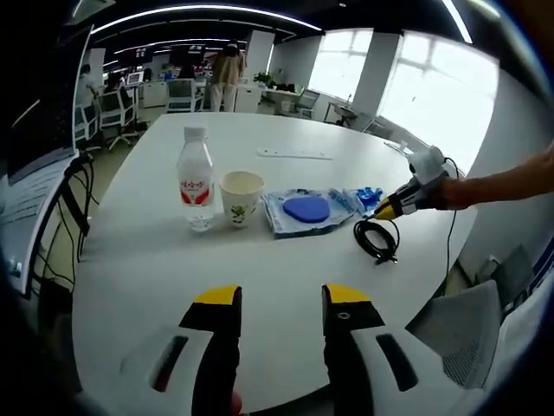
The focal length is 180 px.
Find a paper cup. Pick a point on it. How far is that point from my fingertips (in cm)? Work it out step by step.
Where the fingertips would meet: pixel (278, 277), depth ≈ 12.4 cm
Paper cup: pixel (241, 186), depth ≈ 31.4 cm
Forward = object depth − fingertip depth = 31.4 − 12.4 = 19.0 cm
Right of the fingertips ≈ -7.0 cm
Down from the fingertips ≈ -8.5 cm
Distance = √(forward² + right² + down²) = √(19.0² + (-7.0)² + (-8.5)²) = 22.0 cm
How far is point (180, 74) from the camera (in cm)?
175.4
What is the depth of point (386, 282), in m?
0.280
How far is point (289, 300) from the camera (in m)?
0.231
